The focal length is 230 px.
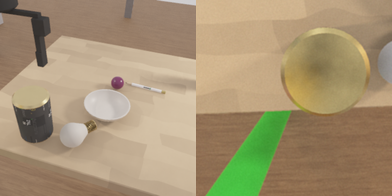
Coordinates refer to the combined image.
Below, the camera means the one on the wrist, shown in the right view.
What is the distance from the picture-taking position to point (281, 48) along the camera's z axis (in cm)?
29.0

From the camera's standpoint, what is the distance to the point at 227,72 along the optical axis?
1.007 feet

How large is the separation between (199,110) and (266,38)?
13.3 centimetres

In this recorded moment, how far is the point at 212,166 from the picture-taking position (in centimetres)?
119.0

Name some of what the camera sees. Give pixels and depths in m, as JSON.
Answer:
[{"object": "can", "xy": [325, 72], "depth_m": 0.181}]

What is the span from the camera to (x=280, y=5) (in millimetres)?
276

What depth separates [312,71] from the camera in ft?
0.598

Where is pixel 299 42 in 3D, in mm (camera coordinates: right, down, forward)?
(5, -43, 177)

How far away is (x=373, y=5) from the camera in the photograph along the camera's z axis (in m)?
0.261

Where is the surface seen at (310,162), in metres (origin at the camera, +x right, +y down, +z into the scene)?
(0.081, 0.322, 1.126)

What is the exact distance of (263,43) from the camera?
11.45 inches

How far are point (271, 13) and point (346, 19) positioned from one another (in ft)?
0.296

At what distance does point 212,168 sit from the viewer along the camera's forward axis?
3.914ft
